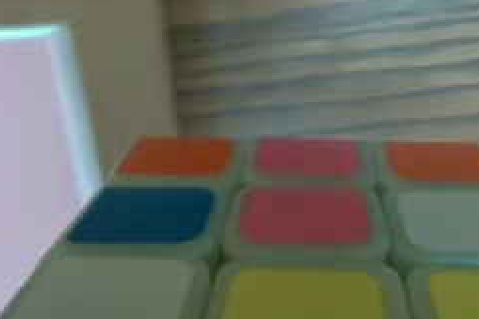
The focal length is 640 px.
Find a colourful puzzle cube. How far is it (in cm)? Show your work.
Position in the image: (292, 223)
Edges: (225, 224), (385, 224)
Span in the image = 385 - 225 = 160 px
Actual span ~ 1.9 cm
Depth = focal length * actual span / span in the image = 640 * 1.9 / 160 = 7.6 cm
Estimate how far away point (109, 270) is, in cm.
6.8
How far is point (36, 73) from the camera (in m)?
0.21
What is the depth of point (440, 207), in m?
0.08
